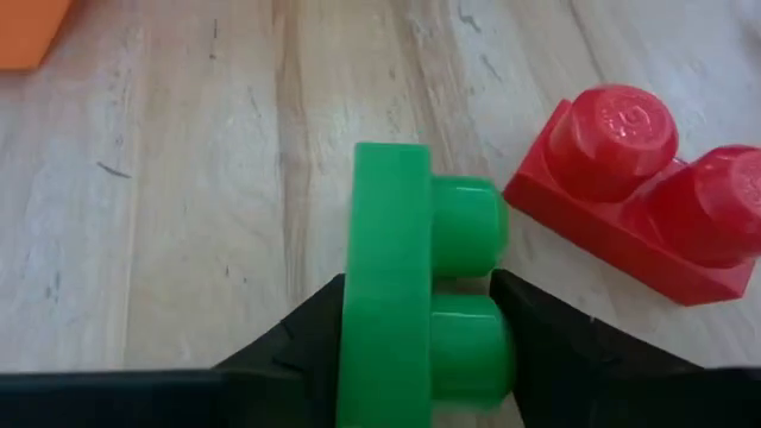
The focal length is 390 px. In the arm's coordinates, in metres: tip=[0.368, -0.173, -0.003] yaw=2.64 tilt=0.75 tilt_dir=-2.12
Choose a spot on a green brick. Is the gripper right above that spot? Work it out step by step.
Green brick: at (422, 287)
Going straight down, the gripper lands at: (419, 285)
Error right in the picture ~ -0.002 m
Error up in the picture ~ -0.006 m
Picture right, in the arm's axes = (cos(yaw), sin(yaw)) = (cos(2.64), sin(2.64)) = (-0.877, 0.481)
Picture up, in the arm's axes = (-sin(yaw), cos(yaw)) = (-0.481, -0.877)
Move = error right * picture right + error up * picture up = -0.002 * (-0.877, 0.481) + (-0.006) * (-0.481, -0.877) = (0.005, 0.004) m
New position = tip + move = (0.368, -0.173) + (0.005, 0.004) = (0.373, -0.169) m
Length of the move = sqrt(0.005**2 + 0.004**2) = 0.006 m
Lined up (within 0.02 m)? 0.006 < 0.02, so yes
